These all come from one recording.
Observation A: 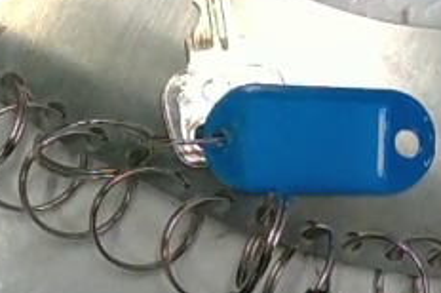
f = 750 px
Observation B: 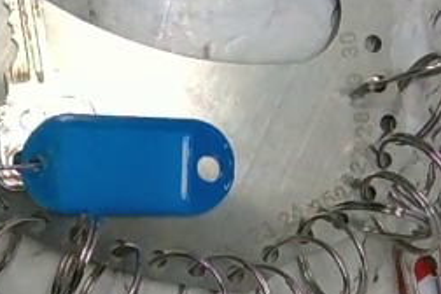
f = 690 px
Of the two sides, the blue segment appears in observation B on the left.
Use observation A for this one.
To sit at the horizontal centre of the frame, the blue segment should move left.
